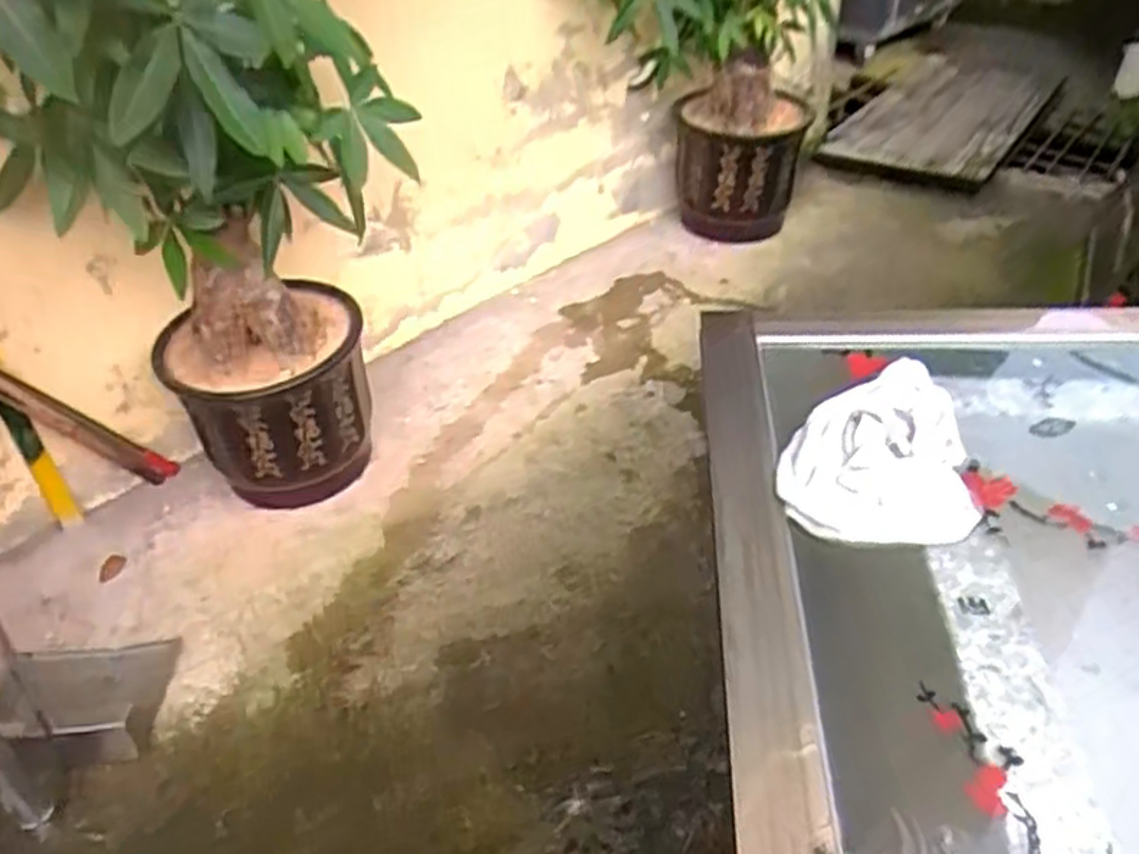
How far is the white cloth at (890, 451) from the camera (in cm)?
70.3
